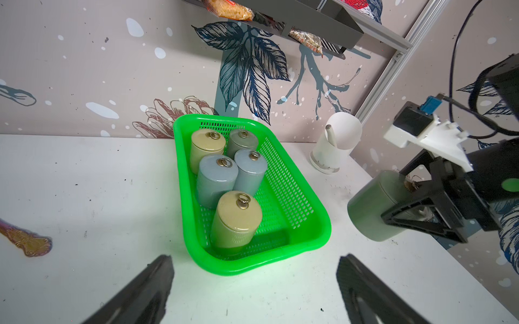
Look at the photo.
Q1. What would the grey tea canister at pixel <219, 169> measure tip to tip? [centimetres] Roughly is fine.
A1. 11 centimetres or so.

Q2. For this photo, is the green basket or the iridescent utensil closer to the camera?
A2. Pretty sure it's the iridescent utensil.

Q3. Do you know how wide the grey tea canister at pixel <219, 169> is? [centimetres] Roughly is fine.
A3. roughly 7 centimetres

